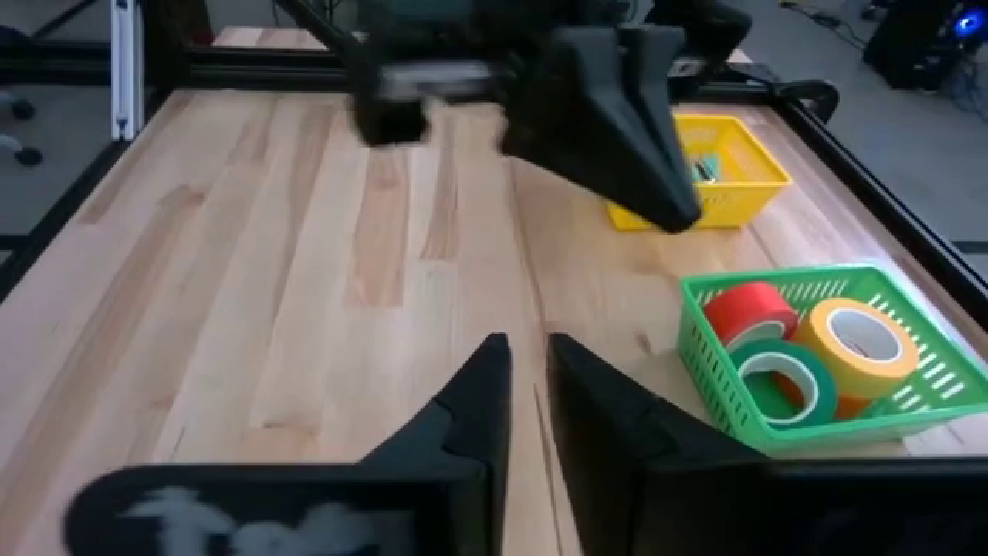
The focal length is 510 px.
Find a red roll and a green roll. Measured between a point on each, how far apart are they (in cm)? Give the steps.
Red roll: at (749, 314), depth: about 30.4 cm
Green roll: at (766, 355), depth: about 30.3 cm
Difference across the image: about 2.7 cm
Depth difference = 30.4 - 30.3 = 0.1 cm
Distance = sqrt(difference across the image^2 + depth difference^2) = sqrt(2.7^2 + 0.1^2) = 2.7 cm
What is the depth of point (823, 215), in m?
0.478
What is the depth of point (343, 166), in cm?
48.5
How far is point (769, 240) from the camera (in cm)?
44.6
